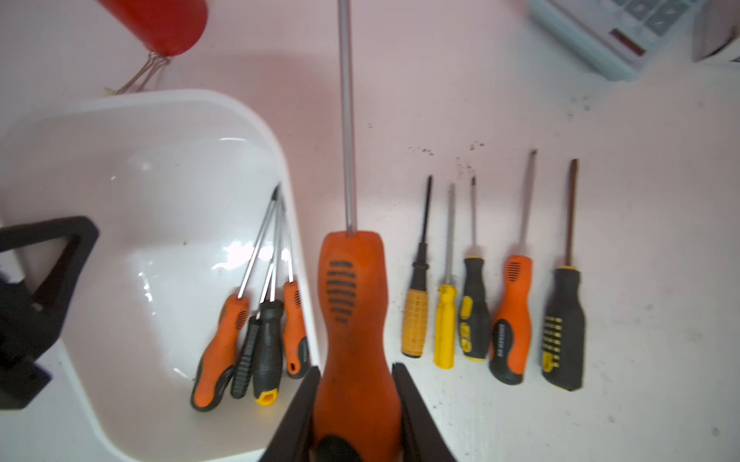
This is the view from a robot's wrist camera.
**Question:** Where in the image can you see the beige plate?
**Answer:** not in frame

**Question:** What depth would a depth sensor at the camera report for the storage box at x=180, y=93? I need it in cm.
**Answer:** 15.1

